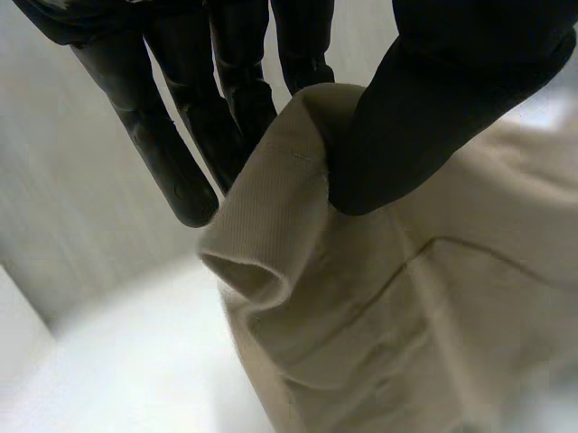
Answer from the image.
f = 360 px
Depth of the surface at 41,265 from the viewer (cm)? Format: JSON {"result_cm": 67.1}
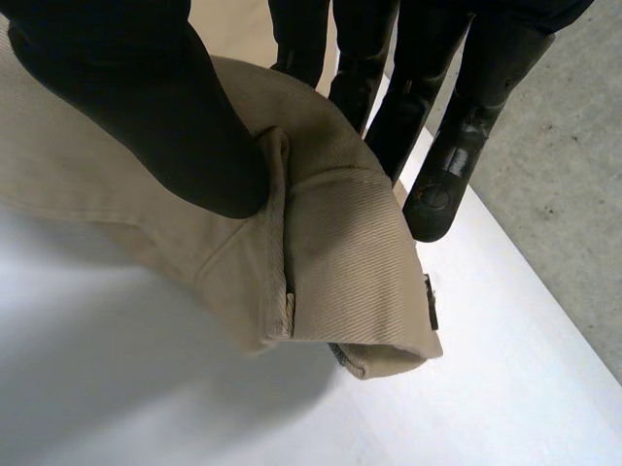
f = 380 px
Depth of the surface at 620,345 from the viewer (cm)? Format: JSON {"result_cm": 59.5}
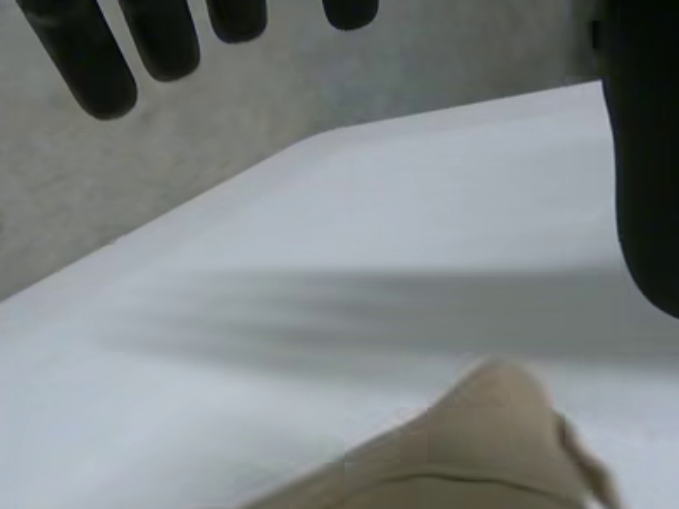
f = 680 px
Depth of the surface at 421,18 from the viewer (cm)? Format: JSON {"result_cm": 111.9}
